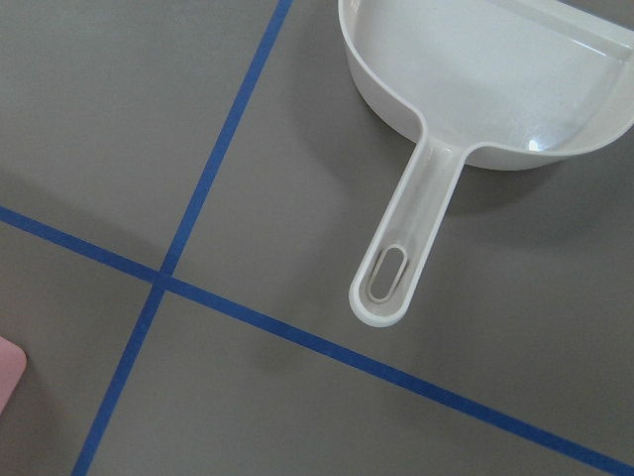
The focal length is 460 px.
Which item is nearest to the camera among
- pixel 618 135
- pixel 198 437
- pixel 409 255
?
pixel 409 255

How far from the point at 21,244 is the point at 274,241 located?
0.19m

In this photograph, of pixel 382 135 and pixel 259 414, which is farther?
pixel 382 135

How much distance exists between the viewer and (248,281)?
1.090 feet

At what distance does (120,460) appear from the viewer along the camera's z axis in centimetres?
31.7

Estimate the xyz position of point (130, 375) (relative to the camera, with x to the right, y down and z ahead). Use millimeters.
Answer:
(-132, 95, 324)

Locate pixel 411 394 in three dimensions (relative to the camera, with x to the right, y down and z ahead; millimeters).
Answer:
(65, 106, 320)

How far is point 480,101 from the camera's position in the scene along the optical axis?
34.7 cm

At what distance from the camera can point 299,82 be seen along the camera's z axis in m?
0.35

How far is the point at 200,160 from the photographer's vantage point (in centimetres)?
34.5

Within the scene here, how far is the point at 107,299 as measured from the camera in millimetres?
331

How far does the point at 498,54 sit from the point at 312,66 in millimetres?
143

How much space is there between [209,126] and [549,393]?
0.31 metres

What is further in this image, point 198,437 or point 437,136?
point 437,136

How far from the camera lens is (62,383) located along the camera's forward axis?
1.062 feet

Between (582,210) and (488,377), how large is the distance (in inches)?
5.48

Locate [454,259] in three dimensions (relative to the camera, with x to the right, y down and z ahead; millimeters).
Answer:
(98, 13, 332)

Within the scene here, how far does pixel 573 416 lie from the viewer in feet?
1.04

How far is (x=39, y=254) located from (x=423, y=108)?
0.30m

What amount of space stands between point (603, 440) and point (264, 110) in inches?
13.23

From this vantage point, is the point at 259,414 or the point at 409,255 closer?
the point at 409,255

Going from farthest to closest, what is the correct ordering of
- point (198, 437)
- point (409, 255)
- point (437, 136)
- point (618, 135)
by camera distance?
1. point (437, 136)
2. point (198, 437)
3. point (618, 135)
4. point (409, 255)

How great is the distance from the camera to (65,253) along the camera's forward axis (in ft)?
1.10
